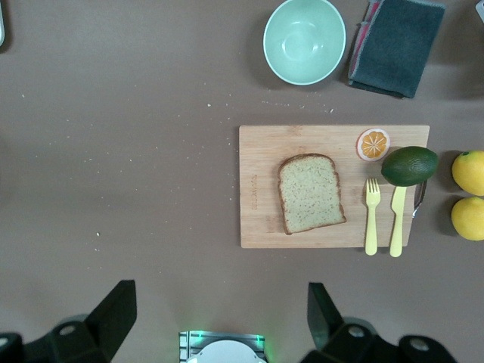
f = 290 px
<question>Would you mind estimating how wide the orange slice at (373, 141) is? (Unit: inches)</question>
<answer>Around 2.2 in.</answer>
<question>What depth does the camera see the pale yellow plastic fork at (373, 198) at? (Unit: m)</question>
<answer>Around 0.529 m.</answer>
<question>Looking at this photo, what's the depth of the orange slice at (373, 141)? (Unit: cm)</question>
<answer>Around 50.3 cm.</answer>
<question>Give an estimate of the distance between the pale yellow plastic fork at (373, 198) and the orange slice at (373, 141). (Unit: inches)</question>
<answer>Around 4.1 in.</answer>
